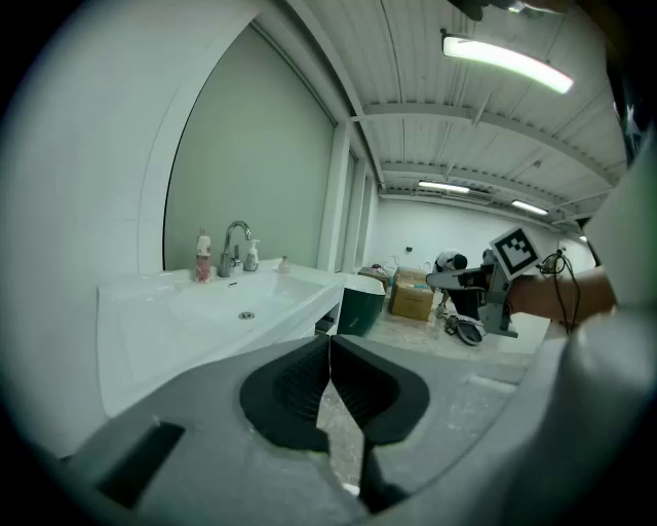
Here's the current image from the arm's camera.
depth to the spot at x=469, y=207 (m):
3.33
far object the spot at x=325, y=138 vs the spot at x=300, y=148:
spot at x=325, y=138
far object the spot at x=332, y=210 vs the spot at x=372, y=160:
spot at x=372, y=160
